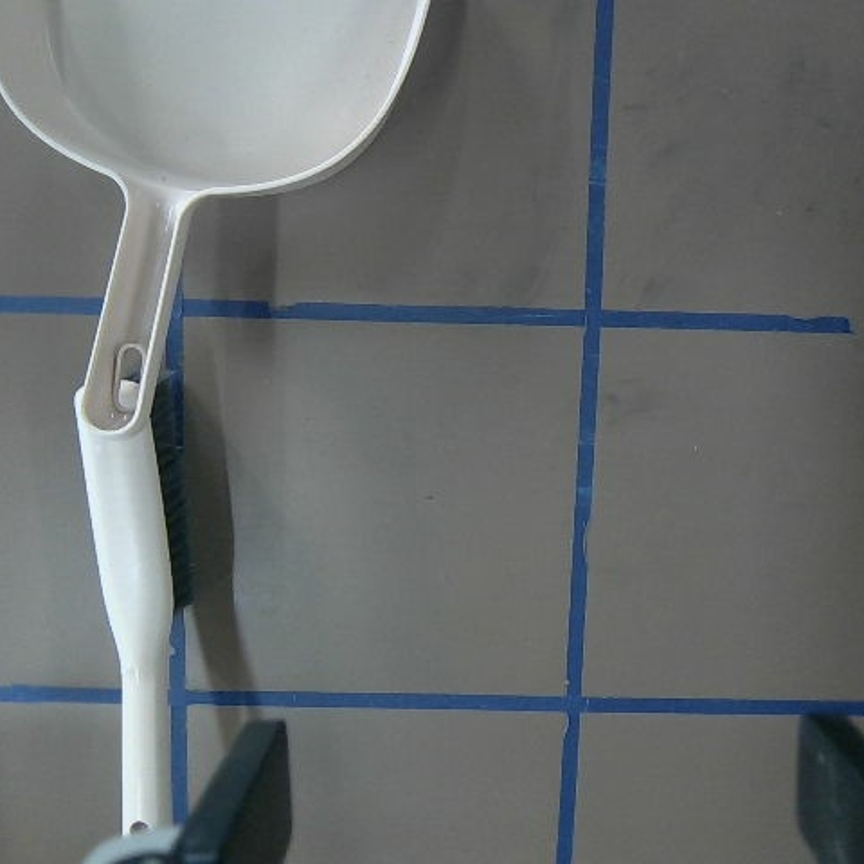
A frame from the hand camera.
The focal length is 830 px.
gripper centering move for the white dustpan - 17 centimetres left and 22 centimetres up
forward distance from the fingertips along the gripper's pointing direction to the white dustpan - 33 centimetres
